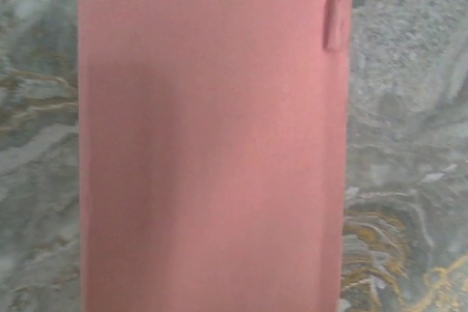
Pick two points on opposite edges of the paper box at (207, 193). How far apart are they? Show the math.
Physical span: about 4.2 cm
Edges: (80, 193), (343, 193)
Span in the image = 343 - 80 = 263 px
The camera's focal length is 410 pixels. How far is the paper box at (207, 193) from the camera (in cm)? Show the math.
Depth = focal length * physical span / span in the image = 410 * 4.2 / 263 = 6.5 cm
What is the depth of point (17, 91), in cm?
22.2
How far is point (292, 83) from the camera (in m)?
0.062
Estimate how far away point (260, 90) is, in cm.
6.2
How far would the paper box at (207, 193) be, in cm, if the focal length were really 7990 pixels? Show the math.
Depth = focal length * physical span / span in the image = 7990 * 4.2 / 263 = 127.6 cm
